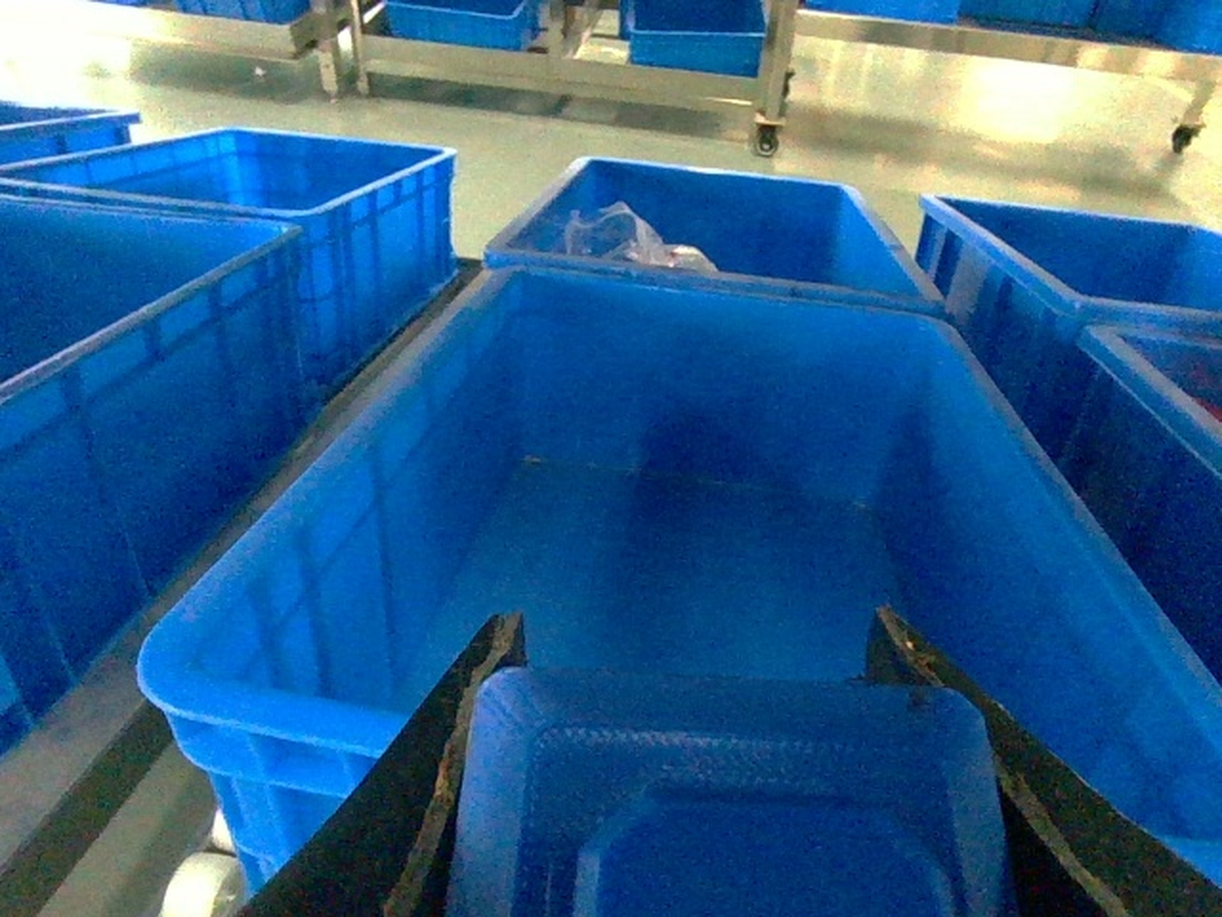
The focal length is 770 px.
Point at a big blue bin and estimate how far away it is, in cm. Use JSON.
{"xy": [697, 478], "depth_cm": 61.6}
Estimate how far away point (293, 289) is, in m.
0.602
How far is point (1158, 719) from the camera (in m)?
0.244
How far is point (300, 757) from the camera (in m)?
0.210
